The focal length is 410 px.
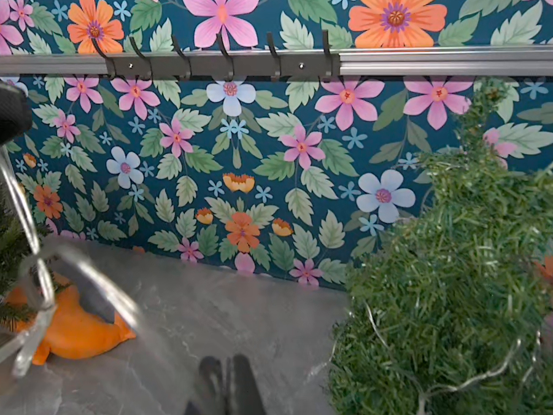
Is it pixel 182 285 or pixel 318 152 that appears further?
pixel 182 285

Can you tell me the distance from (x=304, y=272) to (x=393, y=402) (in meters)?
0.467

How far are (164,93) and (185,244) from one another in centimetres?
31.0

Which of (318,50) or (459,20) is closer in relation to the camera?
(459,20)

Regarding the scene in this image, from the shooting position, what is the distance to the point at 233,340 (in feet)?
2.343

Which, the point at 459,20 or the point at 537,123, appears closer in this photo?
the point at 459,20

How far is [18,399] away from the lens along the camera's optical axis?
0.620m

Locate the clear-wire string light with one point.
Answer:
(26, 345)

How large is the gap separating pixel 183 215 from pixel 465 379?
0.604m

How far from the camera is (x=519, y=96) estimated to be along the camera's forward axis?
0.561 metres

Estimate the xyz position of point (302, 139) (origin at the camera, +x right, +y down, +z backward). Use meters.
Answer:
(0.039, -0.107, -0.680)

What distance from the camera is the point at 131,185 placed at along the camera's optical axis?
0.831 meters

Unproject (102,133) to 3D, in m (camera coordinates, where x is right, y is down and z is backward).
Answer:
(-0.354, -0.140, -0.783)

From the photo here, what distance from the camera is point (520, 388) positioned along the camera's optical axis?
0.349 metres

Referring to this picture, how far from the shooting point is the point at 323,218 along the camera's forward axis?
0.747m

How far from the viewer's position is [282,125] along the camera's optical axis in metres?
0.678

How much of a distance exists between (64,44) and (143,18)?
0.189m

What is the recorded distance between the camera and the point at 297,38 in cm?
59.2
